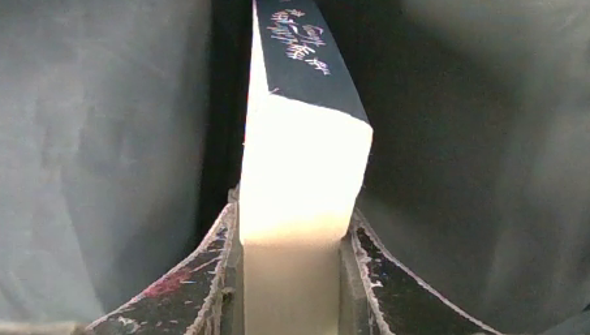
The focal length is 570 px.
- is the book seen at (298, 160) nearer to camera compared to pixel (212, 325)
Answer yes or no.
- no
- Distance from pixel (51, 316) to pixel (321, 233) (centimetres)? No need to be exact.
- It comes to 19 centimetres.
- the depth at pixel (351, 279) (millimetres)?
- About 100 millimetres.
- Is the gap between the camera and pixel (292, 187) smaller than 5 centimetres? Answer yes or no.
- no
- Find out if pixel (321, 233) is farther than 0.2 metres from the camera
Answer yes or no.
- no
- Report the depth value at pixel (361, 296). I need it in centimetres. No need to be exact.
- Close to 9 centimetres.
